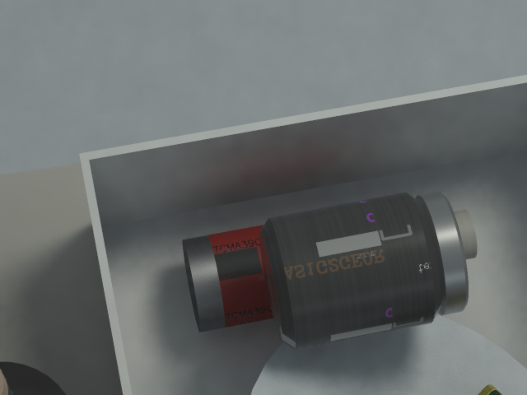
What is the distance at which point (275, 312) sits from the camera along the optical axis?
86.2 centimetres

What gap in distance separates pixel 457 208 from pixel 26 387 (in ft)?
1.20

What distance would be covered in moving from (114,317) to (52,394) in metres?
0.10

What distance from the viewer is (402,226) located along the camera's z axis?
0.83m

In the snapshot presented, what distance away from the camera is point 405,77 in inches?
80.66

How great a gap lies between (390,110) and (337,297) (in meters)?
0.13

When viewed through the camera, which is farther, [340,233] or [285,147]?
[285,147]

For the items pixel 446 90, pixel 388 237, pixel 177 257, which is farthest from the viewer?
pixel 177 257

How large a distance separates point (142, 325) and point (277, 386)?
0.428 ft

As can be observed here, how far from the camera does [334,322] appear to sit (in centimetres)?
83.5

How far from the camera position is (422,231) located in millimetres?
834

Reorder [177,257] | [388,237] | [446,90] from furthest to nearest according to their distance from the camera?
1. [177,257]
2. [446,90]
3. [388,237]

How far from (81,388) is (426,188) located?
25.0cm

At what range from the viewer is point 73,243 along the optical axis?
0.98 metres

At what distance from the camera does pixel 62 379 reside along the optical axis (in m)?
0.95

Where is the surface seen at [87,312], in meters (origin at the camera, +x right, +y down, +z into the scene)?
(-0.108, 0.070, 0.964)

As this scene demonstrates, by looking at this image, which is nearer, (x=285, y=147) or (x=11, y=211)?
(x=285, y=147)

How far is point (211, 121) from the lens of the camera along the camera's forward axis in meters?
2.02

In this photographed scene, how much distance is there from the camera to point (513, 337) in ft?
3.17

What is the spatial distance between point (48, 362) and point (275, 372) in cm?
16.3

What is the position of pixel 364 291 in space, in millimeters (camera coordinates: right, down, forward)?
(53, 50, 829)

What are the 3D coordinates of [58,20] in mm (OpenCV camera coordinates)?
(-267, -231, 2054)

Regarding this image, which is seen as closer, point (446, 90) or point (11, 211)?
point (446, 90)
